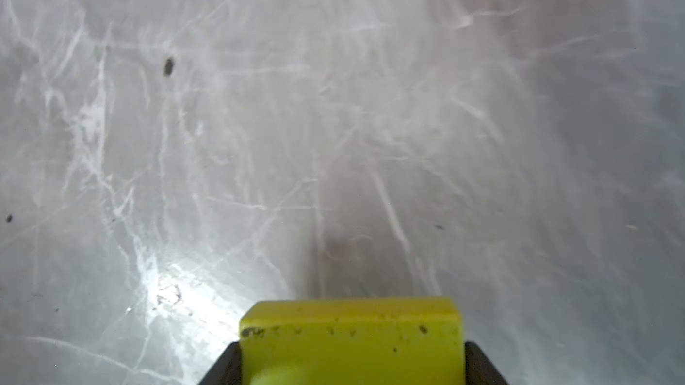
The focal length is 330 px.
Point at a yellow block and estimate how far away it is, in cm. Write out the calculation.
Pixel: (350, 367)
Opposite edges: (242, 366), (464, 366)
Apparent size = 464 - 242 = 222 px
True size: about 5.9 cm
Distance = focal length * true size / apparent size = 330 * 5.9 / 222 = 8.8 cm
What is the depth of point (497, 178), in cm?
12.9
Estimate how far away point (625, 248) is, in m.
0.129
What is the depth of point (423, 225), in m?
0.129
